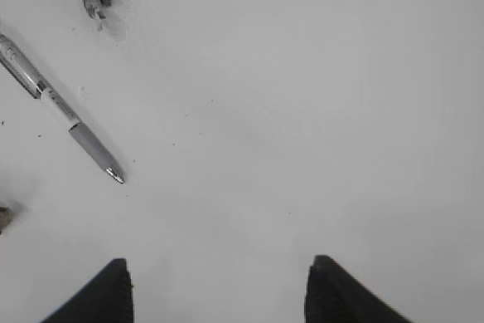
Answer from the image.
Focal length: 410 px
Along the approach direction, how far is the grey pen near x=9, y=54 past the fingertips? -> around 8.5 inches
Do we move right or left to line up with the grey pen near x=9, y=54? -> left
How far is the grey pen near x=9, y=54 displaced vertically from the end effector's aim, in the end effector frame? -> 1.4 inches up
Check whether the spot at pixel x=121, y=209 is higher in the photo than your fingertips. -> yes
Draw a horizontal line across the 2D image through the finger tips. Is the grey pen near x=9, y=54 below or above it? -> above
